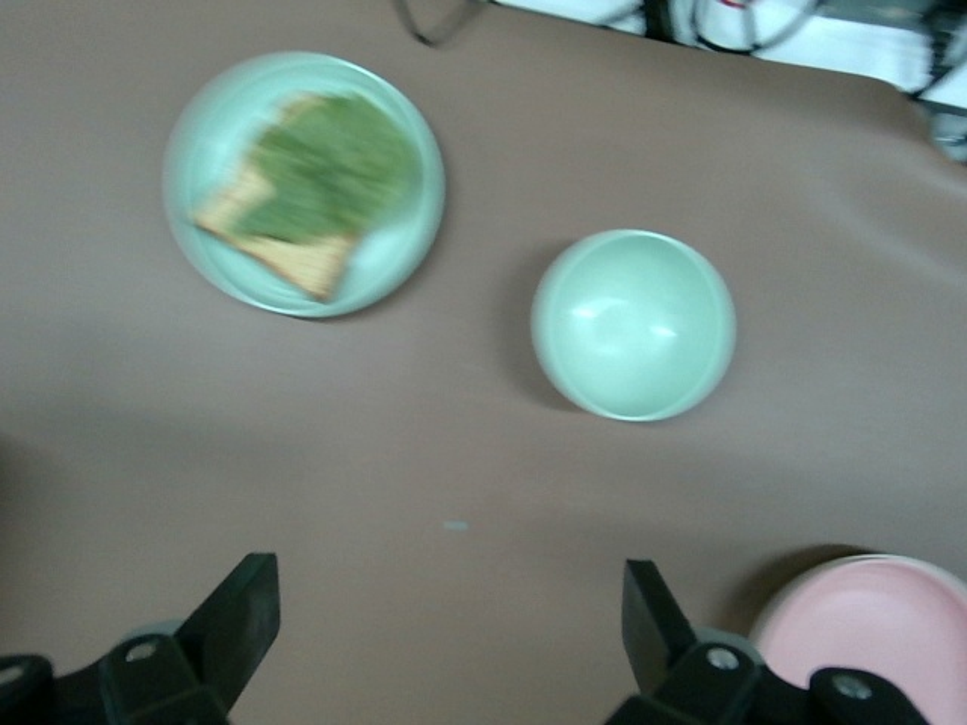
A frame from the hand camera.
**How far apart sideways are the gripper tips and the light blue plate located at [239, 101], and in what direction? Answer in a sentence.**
The sideways correction needed to align the end effector with the light blue plate located at [239, 101] is 18 cm left.

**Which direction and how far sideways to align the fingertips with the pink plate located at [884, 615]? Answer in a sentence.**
In the left-right direction, the pink plate located at [884, 615] is displaced from the claw by 31 cm right.

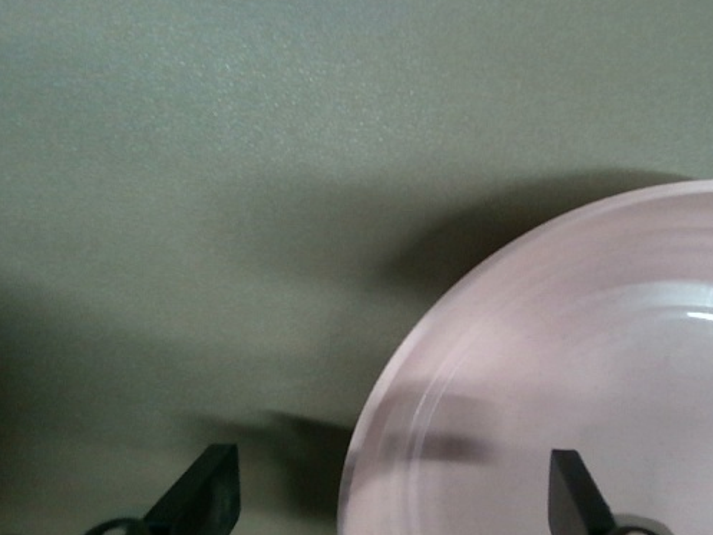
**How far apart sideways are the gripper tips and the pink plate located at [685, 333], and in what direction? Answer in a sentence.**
The sideways correction needed to align the end effector with the pink plate is 9 cm right.

